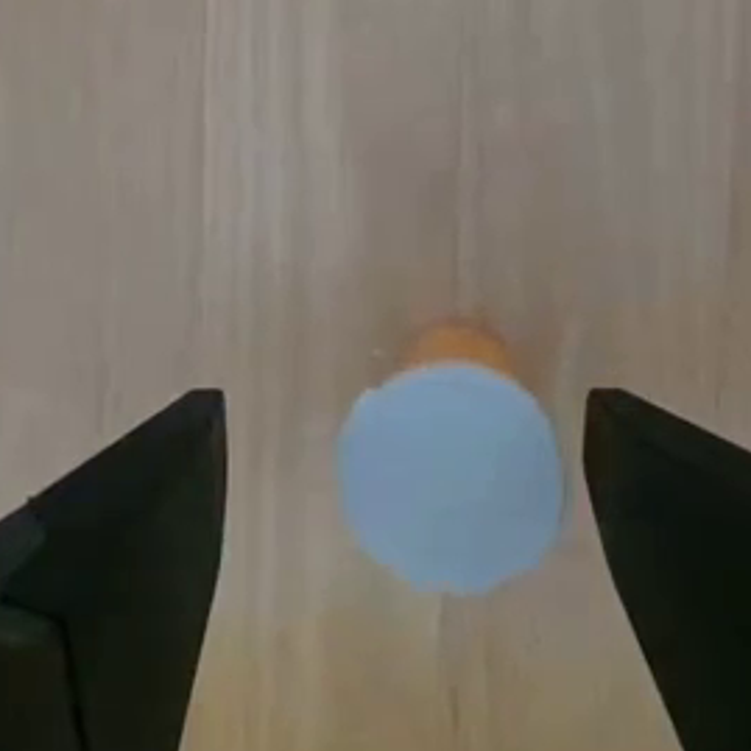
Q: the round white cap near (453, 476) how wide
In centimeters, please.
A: Around 2.5cm across.
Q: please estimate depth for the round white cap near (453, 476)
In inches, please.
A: The camera is 4.0in from the round white cap near (453, 476).
